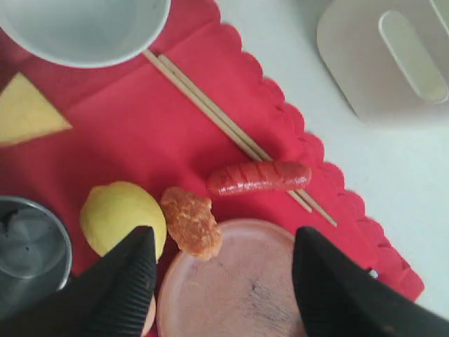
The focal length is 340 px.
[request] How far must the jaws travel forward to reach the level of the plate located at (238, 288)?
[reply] 0.149 meters
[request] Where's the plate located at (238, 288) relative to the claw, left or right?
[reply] Right
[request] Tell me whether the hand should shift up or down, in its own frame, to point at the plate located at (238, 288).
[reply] Down
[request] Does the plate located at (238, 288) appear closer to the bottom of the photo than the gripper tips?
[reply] Yes
